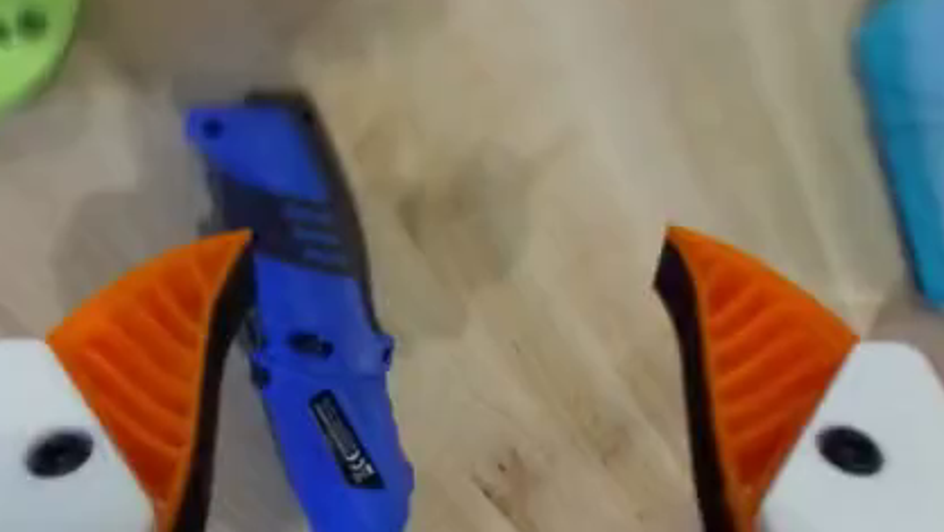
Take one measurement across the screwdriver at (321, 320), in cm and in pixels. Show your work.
Real span ≈ 4.5 cm
Opposite edges: (252, 339), (370, 308)
Apparent span = √((370 − 252)² + (339 − 308)²) = 122 px
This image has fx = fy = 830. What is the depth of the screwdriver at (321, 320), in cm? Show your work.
Distance from the camera = focal length × real span / apparent span = 830 × 4.5 / 122 = 30.6 cm
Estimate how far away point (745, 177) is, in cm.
42.5
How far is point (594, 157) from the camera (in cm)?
38.1
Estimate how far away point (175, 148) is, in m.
0.30
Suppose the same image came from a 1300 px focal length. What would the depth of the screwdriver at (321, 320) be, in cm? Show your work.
Distance from the camera = focal length × real span / apparent span = 1300 × 4.5 / 122 = 48.0 cm
